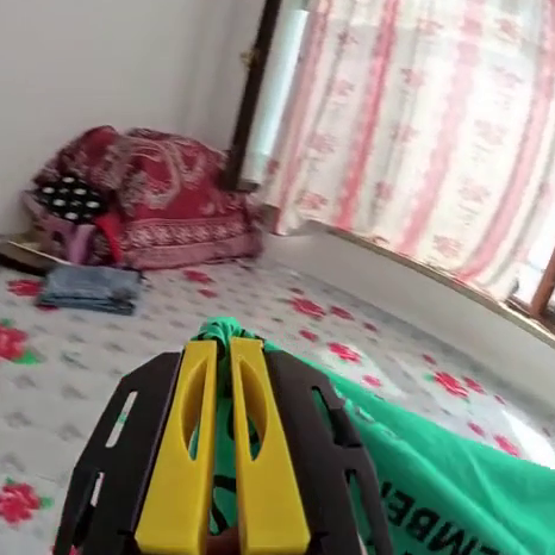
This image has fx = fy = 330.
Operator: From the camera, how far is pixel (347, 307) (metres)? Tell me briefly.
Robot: It's roughly 2.11 meters from the lens.
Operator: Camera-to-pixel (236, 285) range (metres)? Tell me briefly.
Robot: Roughly 1.87 meters from the viewpoint.
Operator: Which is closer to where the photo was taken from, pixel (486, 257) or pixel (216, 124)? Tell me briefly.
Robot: Pixel (486, 257) sits closer.
